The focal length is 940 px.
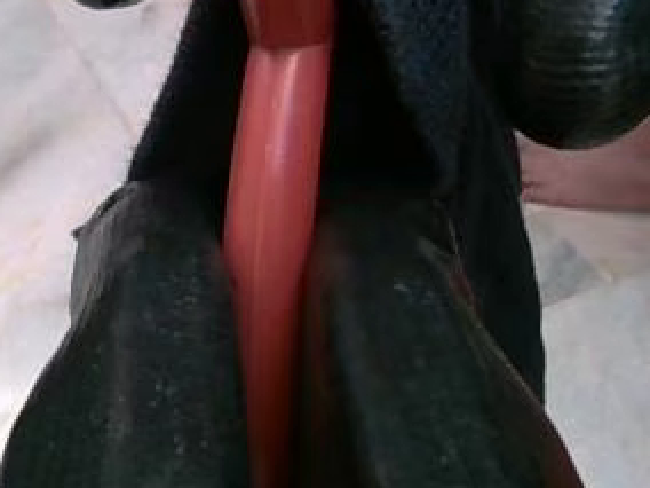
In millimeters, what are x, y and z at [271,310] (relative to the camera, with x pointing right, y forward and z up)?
(-4, 74, -5)

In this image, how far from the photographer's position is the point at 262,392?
7.4cm

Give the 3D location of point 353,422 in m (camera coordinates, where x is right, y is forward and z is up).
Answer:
(0.002, 0.061, -0.011)

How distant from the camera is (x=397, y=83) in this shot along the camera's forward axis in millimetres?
87

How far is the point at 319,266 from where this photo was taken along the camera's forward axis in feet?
0.239

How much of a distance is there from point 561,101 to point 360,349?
3.2 centimetres

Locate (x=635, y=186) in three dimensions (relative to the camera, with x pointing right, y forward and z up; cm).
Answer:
(32.3, 102.6, 6.3)

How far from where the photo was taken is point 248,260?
0.245 feet

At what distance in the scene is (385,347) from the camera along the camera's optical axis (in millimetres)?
64

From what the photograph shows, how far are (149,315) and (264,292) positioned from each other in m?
0.012

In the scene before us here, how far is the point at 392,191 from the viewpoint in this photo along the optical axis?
3.27 inches

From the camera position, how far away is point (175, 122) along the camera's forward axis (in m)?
0.090

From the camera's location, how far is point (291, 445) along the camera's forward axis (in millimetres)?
74

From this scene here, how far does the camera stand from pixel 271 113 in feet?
0.246

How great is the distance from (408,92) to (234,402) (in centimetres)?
3.8
